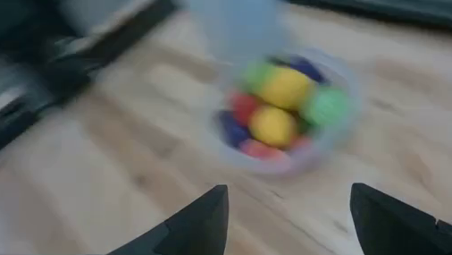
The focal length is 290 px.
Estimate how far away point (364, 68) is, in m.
0.387
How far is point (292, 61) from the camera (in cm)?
35.6
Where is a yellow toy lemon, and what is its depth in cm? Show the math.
Location: (272, 122)
Endpoints: (253, 116), (295, 137)
Size in the image = √((295 − 253)² + (137 − 116)²) = 47 px
Real size ≈ 5.2 cm
Depth = focal length × real size ÷ size in the image = 290 × 5.2 ÷ 47 = 32.1 cm
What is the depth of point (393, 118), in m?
0.332
